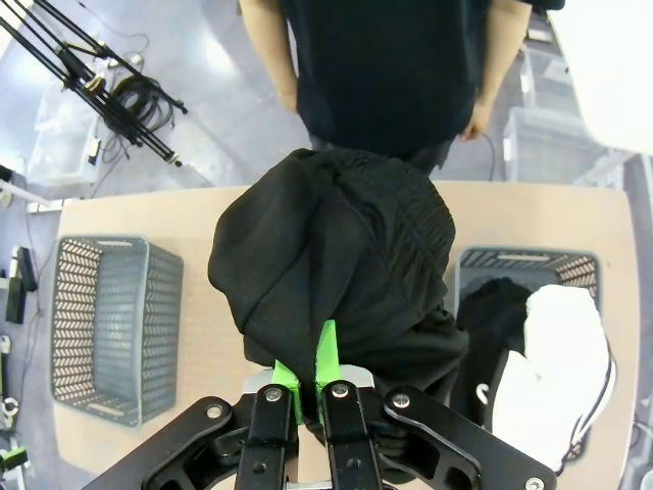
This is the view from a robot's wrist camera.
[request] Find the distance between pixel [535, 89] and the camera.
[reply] approx. 142.6 cm
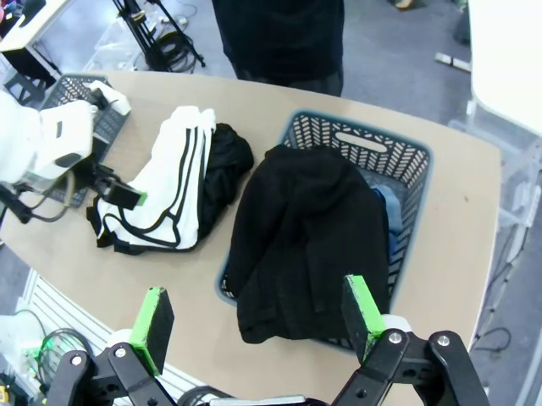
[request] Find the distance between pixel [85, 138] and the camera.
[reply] approx. 27.1 cm
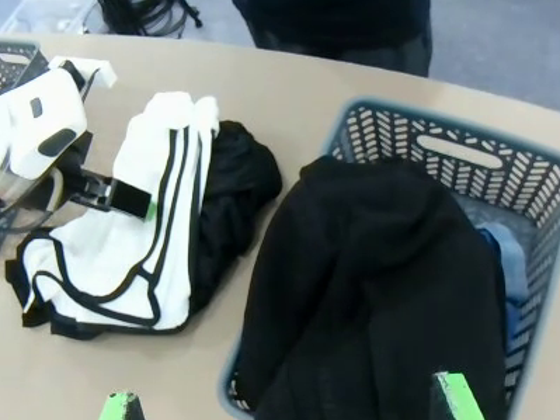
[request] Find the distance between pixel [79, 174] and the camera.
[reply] approx. 45.0 cm
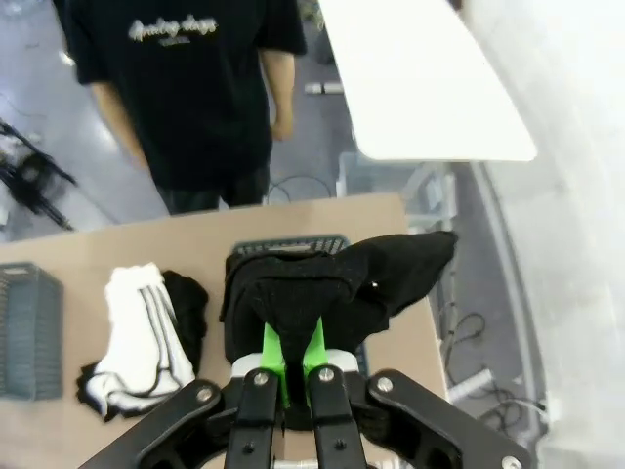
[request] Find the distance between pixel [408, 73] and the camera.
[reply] approx. 103.3 cm
